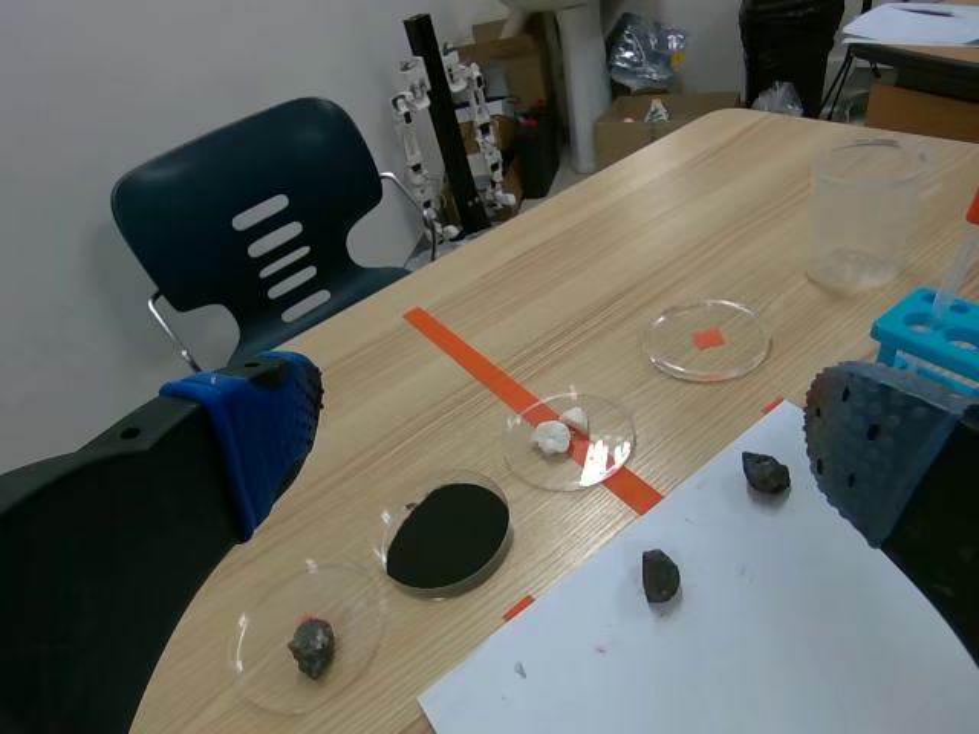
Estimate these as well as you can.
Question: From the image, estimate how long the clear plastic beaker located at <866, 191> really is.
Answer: about 5in

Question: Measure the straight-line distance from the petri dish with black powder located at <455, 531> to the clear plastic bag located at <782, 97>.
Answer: about 69in

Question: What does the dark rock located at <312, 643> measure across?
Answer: about 1in

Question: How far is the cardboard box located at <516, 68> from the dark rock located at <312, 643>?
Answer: about 88in

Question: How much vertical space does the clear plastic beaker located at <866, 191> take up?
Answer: about 4in

